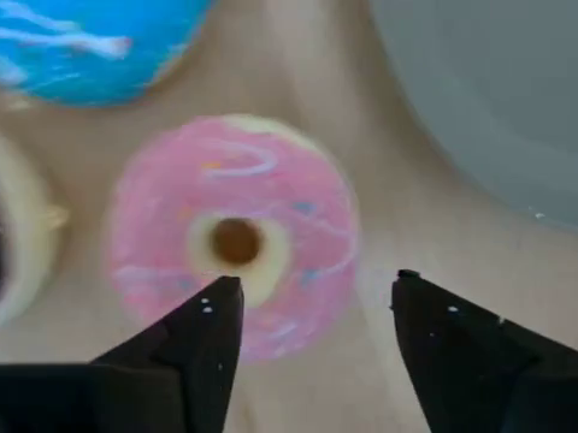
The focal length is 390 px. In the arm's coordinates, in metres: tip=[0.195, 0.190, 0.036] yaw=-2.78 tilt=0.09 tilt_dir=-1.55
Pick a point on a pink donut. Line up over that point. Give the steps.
Pink donut: at (236, 245)
Going straight down, the gripper lands at: (303, 234)
Offset right in the image ≈ -0.025 m
Offset up in the image ≈ -0.003 m
Image right, in the arm's axes = (cos(yaw), sin(yaw)) = (cos(-2.78), sin(-2.78)) = (-0.935, -0.354)
Image up, in the arm's axes = (-sin(yaw), cos(yaw)) = (0.354, -0.935)
Move = offset right · image right + offset up · image up = -0.025 · (-0.935, -0.354) + (-0.003) · (0.354, -0.935) = (0.022, 0.012) m
Goal = tip + move = (0.195, 0.190) + (0.022, 0.012) = (0.217, 0.202) m
Distance to move = √(0.022² + 0.012²) = 0.025 m
Lined up before moving (within 0.02 m)? 0.025 ≥ 0.02, so no
